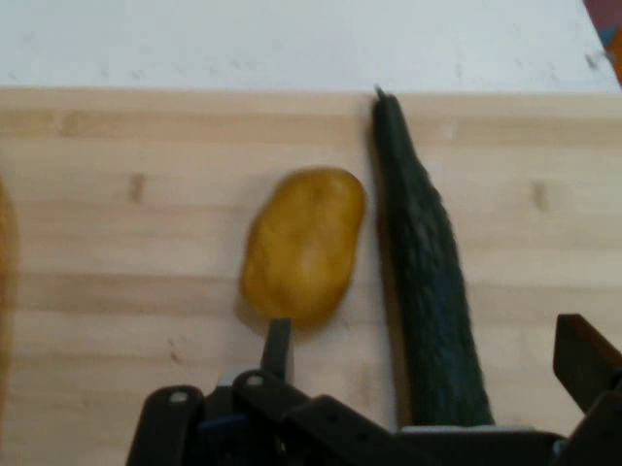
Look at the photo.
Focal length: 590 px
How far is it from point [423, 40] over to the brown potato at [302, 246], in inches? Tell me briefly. The distance is about 8.8 inches.
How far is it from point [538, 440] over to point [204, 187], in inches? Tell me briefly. The distance is about 11.5 inches.
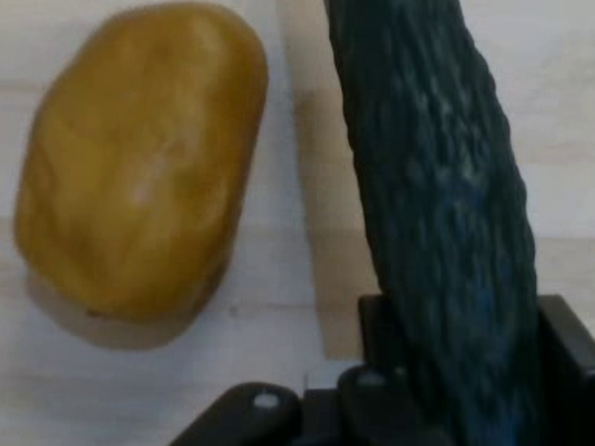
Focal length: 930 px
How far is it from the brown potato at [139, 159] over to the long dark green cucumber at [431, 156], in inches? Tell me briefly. The distance is about 3.7 inches.
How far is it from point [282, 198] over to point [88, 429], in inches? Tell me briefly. The distance is about 3.4 inches.
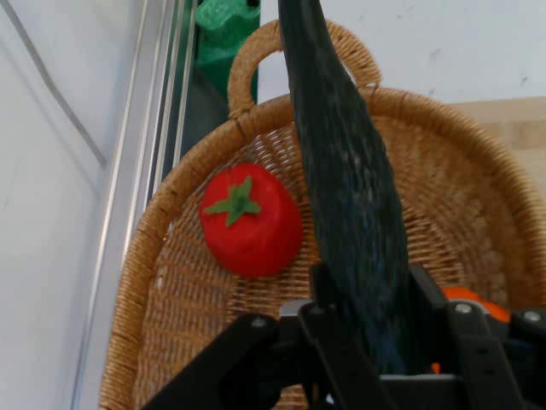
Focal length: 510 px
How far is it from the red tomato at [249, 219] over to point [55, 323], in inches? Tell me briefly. The distance is about 8.8 inches.
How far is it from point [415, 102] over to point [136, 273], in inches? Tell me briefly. The distance is about 8.7 inches.
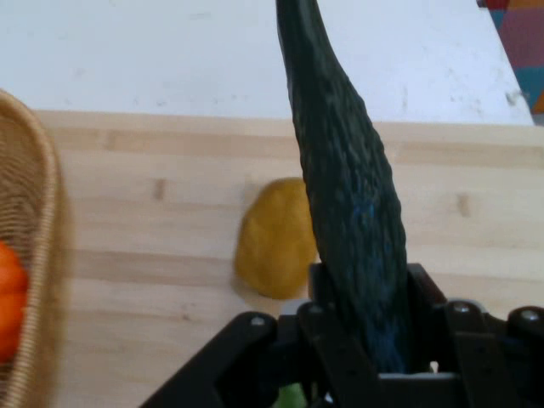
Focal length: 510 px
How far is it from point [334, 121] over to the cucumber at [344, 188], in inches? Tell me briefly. The distance is about 0.9 inches.
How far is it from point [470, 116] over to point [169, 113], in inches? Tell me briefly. The distance is about 10.9 inches.
